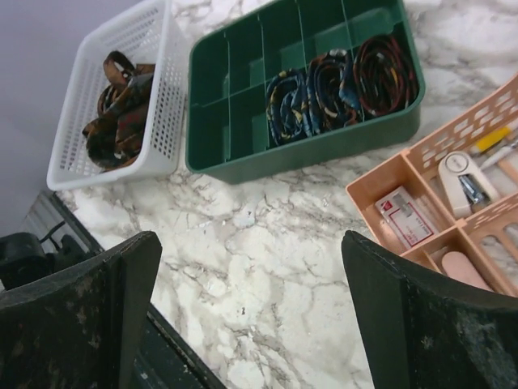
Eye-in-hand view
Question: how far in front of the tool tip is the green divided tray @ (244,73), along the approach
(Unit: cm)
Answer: 40.6 cm.

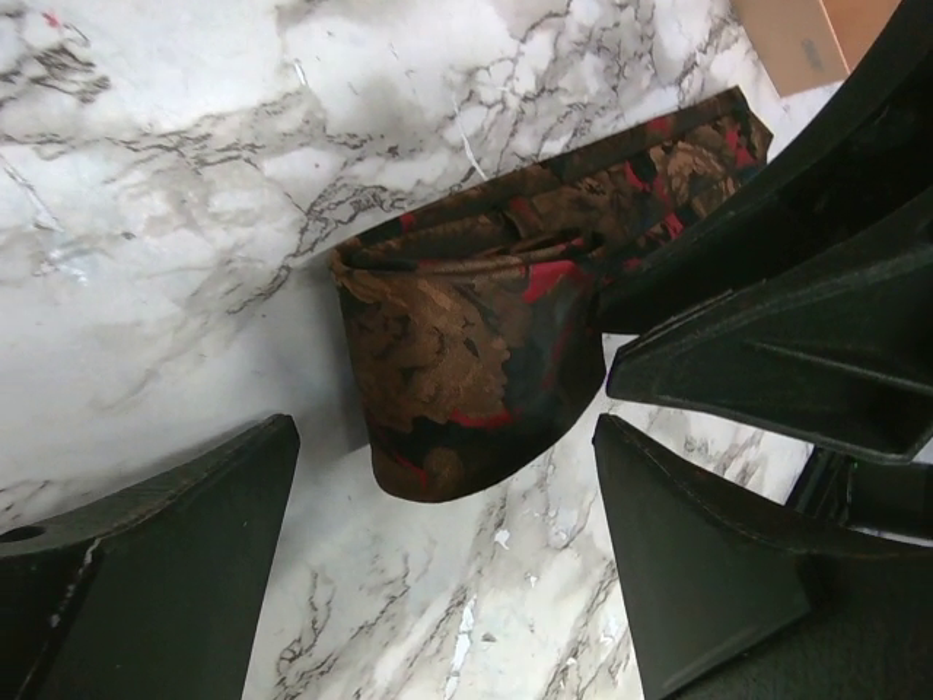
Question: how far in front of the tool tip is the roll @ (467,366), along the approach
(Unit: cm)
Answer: 0.8 cm.

